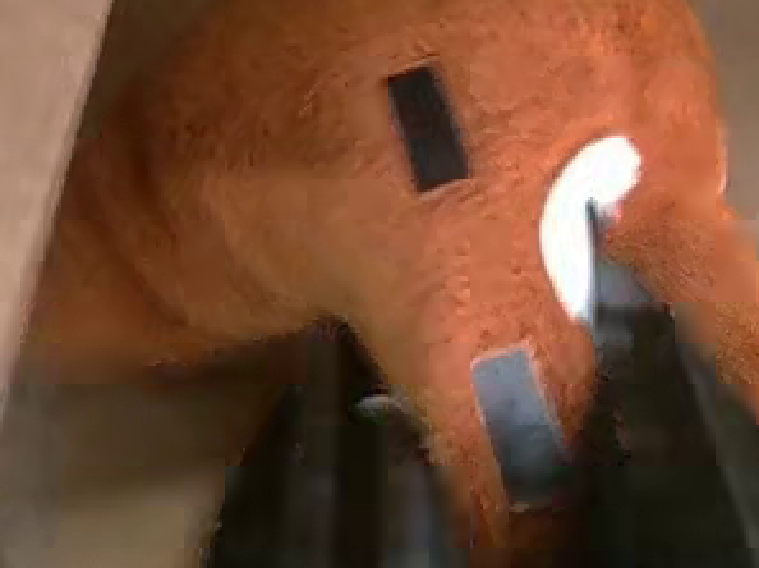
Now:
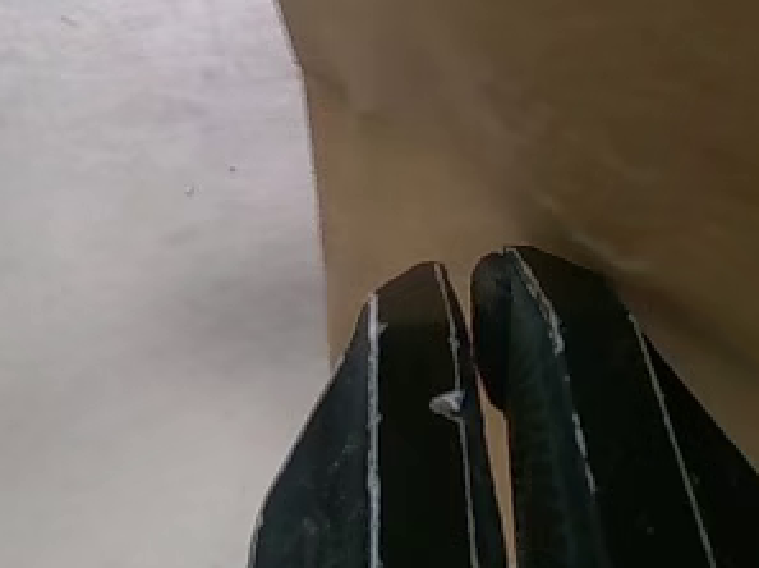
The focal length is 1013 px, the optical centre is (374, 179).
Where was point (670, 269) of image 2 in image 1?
moved
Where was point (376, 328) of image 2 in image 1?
on the gripper
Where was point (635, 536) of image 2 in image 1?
on the gripper
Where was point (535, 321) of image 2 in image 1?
on the gripper
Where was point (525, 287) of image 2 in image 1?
on the gripper
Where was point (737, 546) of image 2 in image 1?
on the gripper
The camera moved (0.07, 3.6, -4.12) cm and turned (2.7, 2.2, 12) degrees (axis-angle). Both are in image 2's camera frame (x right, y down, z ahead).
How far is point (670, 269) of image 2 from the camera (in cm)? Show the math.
Match in image 1: it moved, so can't triangulate
Depth ~ 8.3 cm
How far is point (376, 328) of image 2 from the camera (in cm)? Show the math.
Match in image 1: it moves with the camera, so can't triangulate
Depth ~ 7.8 cm
